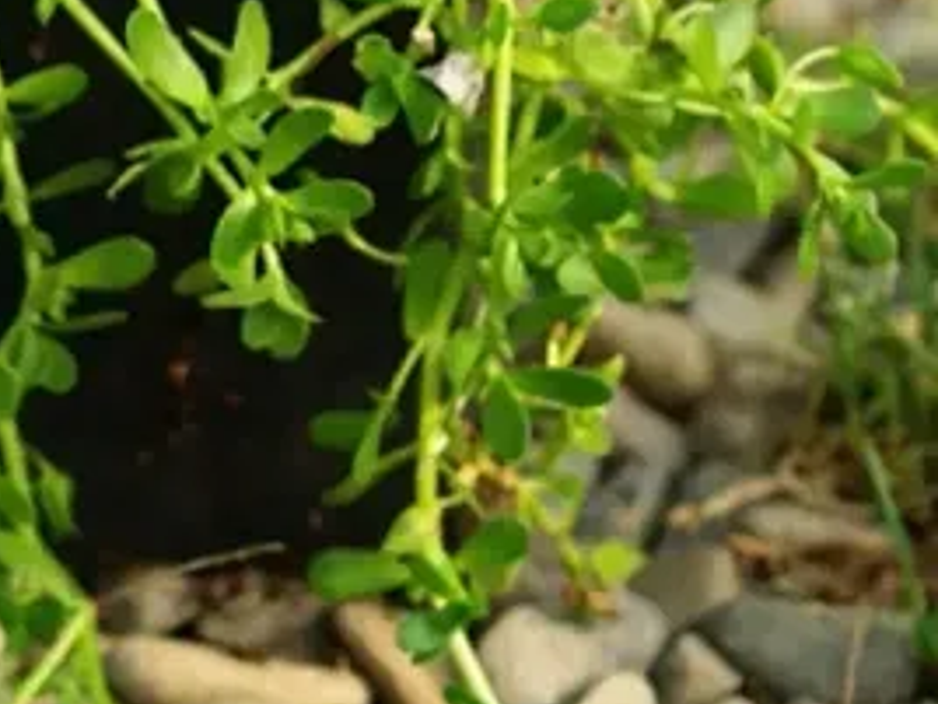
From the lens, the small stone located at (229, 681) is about sixty-three centimetres away.
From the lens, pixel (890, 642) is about sixty-three centimetres away.
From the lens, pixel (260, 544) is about sixty-four centimetres away.
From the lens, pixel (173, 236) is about sixty-two centimetres away.
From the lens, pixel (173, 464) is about sixty-four centimetres away.
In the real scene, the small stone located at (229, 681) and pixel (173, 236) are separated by six centimetres, point to point.
